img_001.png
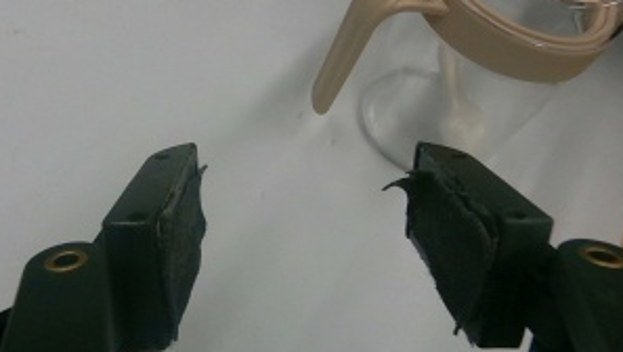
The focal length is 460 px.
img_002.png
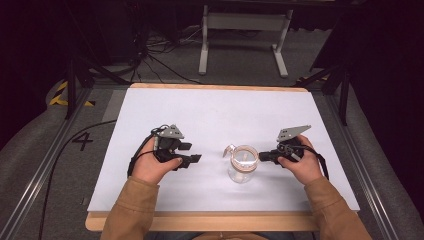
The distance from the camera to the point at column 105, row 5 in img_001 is 252 millimetres.
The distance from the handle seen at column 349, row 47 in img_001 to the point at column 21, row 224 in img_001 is 156 millimetres.
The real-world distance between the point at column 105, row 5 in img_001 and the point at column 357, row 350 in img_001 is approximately 227 millimetres.
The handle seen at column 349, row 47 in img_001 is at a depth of 199 millimetres.
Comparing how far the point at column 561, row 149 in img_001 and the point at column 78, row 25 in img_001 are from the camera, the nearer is the point at column 78, row 25 in img_001.
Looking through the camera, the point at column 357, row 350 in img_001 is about 189 millimetres away.
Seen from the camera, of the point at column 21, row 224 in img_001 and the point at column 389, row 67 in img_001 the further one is the point at column 389, row 67 in img_001.
